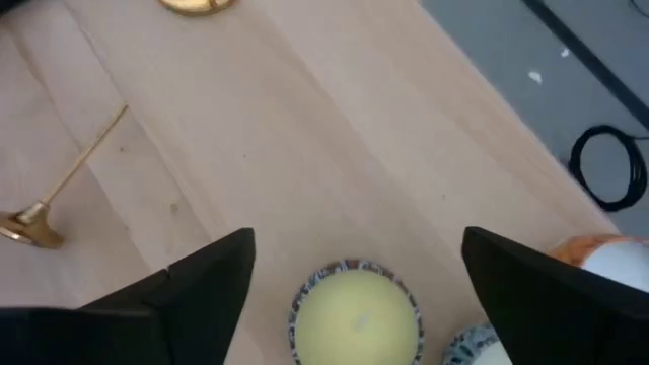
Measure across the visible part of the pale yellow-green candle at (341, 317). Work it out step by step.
Actual size ≈ 6.4 cm
Edges: (297, 317), (414, 317)
Size in pixels = 414 - 297 = 117 px
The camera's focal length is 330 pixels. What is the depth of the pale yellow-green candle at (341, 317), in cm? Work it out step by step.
Distance = focal length · actual size / size in pixels = 330 · 6.4 / 117 = 18.1 cm
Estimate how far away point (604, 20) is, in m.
1.345
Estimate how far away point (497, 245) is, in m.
0.088
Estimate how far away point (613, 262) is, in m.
0.155
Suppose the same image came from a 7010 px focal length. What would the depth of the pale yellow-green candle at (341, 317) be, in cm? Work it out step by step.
Distance = focal length · actual size / size in pixels = 7010 · 6.4 / 117 = 383.5 cm
